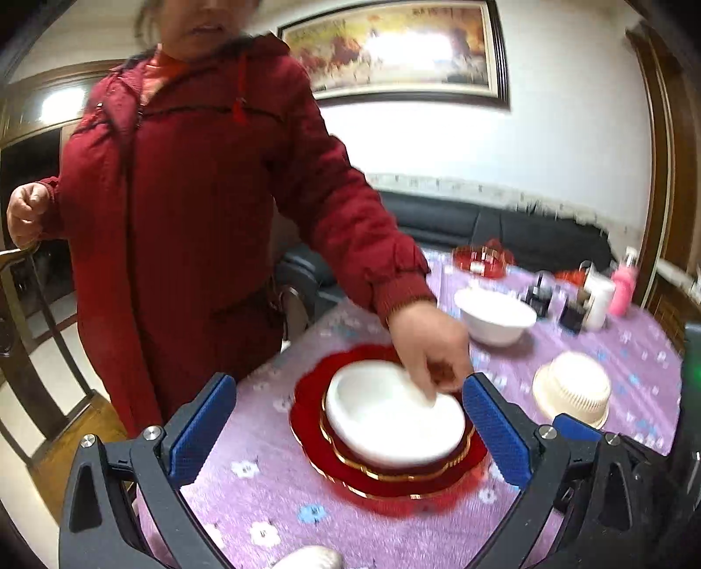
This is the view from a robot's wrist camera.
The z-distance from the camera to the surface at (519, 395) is 296 mm.
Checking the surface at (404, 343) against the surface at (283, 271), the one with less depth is the surface at (404, 343).
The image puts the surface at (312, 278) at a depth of 1362 mm.
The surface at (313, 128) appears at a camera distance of 314 mm.
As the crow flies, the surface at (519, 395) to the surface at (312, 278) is 1169 mm.
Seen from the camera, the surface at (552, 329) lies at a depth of 430 mm.
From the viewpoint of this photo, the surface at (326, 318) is 459 mm away.
